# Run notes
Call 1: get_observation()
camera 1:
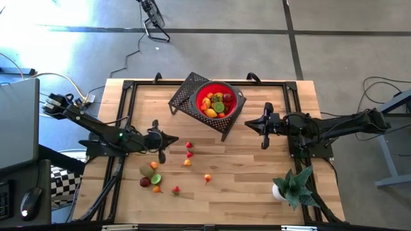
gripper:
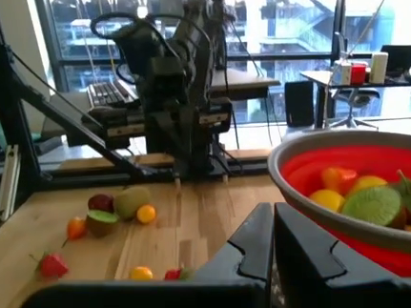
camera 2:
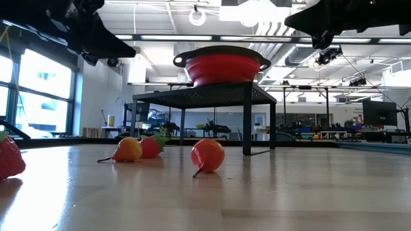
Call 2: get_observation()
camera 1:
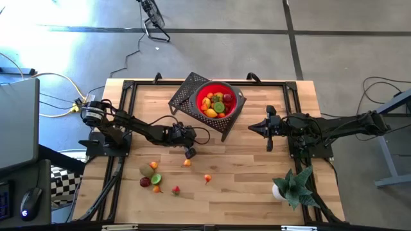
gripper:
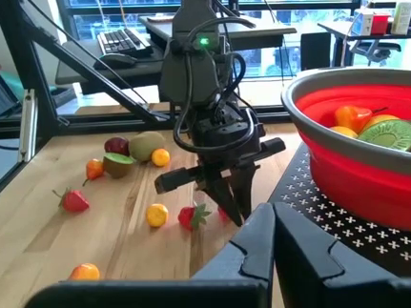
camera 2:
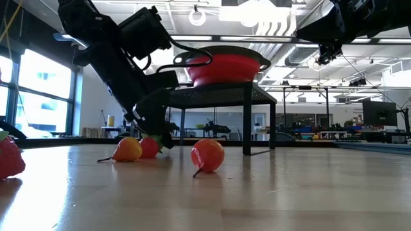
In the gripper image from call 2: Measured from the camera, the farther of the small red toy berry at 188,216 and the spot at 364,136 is the small red toy berry at 188,216.
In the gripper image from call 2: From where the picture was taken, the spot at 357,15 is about 206.5 cm away.
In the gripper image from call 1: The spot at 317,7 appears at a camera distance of 339.2 cm.
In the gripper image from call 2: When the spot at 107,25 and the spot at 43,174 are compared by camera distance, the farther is the spot at 107,25.
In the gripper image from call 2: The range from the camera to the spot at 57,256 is 41.1 cm.
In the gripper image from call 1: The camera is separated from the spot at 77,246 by 52.2 cm.
